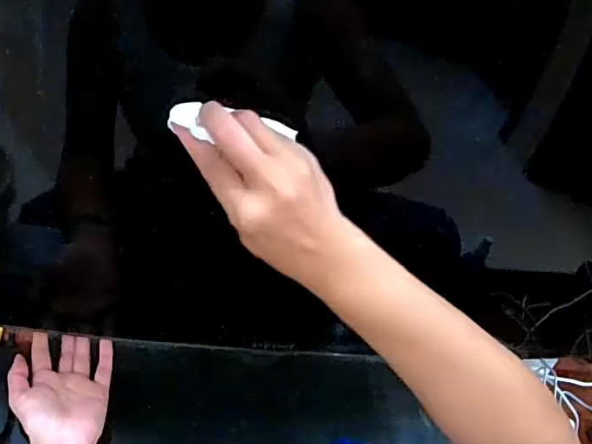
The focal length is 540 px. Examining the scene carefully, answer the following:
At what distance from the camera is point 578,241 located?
902 mm

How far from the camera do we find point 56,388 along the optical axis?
45.0cm

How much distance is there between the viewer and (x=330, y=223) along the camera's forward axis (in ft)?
1.142

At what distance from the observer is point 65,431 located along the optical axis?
400 millimetres

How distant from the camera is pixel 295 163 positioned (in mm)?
329
